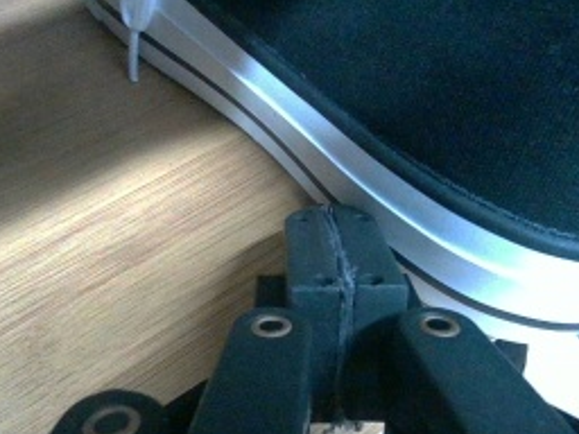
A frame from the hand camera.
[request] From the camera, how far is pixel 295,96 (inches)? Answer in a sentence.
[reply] Pixel 295,96 sits 4.6 inches from the camera.
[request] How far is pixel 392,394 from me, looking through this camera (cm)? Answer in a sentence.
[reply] In this image, the depth of pixel 392,394 is roughly 7.4 centimetres.
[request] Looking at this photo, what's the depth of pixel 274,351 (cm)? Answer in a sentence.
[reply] The estimated depth of pixel 274,351 from the camera is 6.5 centimetres.
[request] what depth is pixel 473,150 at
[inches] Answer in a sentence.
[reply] Seen from the camera, pixel 473,150 lies at a depth of 4.1 inches.
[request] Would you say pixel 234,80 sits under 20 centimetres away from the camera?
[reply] yes
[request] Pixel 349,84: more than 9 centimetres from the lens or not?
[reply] yes
